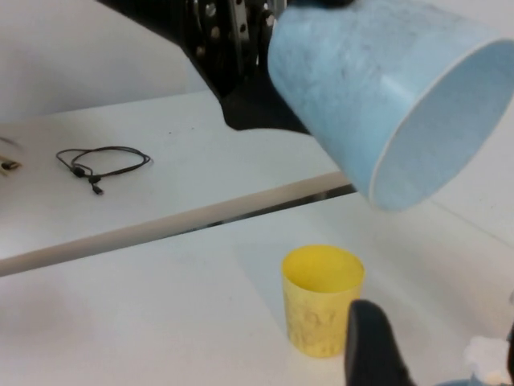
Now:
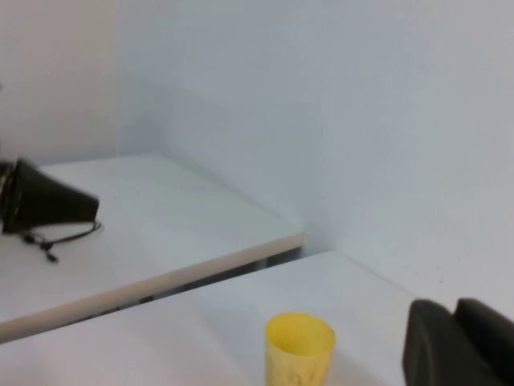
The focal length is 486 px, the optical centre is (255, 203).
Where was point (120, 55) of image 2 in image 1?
out of view
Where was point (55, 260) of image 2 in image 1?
[101, 192]
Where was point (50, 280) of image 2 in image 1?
[92, 211]
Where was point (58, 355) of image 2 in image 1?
[82, 284]
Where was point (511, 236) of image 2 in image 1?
out of view
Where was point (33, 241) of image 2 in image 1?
[82, 175]
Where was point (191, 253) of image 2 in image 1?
[236, 187]
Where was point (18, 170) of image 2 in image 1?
moved
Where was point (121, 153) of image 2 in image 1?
[188, 91]
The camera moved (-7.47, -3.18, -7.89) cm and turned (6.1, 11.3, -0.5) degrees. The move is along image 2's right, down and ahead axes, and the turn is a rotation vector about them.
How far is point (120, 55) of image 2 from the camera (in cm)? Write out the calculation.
Same point in image 1: out of view, so can't triangulate
Depth ≈ 141.0 cm
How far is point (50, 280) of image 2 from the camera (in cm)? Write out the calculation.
Same point in image 1: (92, 211)
Lens distortion: small
Corrected for the turn = (92, 211) rotated by (-6.1, -11.3, 0.5) degrees = (-26, 264)
Parallax in x = -26 − 50 = -76 px
Pixels from centre = -26 − 255 = -281 px
Depth = (focal length × move right − pixels from centre × move ahead) ÷ parallax = (486 × (-7.47) − (-281) × (-7.89)) ÷ (-76) = (-3630.42 − 2217.09) ÷ (-76) = -5847.51 ÷ (-76) = 76.9 cm
